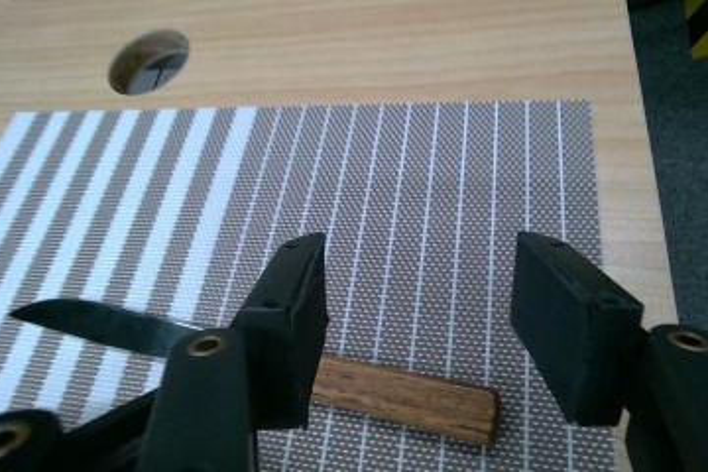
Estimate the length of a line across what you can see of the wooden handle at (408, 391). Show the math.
Actual size ≈ 1.5 cm
Endpoints: (402, 421), (413, 373)
Size in pixels = √((413 − 402)² + (421 − 373)²) = 49 px
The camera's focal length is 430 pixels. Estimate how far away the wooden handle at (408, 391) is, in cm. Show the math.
Distance from the camera = focal length × actual size ÷ size in pixels = 430 × 1.5 ÷ 49 = 13.2 cm
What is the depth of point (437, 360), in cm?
14.7
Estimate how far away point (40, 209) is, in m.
0.208
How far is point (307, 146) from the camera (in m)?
0.196
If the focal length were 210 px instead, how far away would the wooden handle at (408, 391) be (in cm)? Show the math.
Distance from the camera = focal length × actual size ÷ size in pixels = 210 × 1.5 ÷ 49 = 6.4 cm
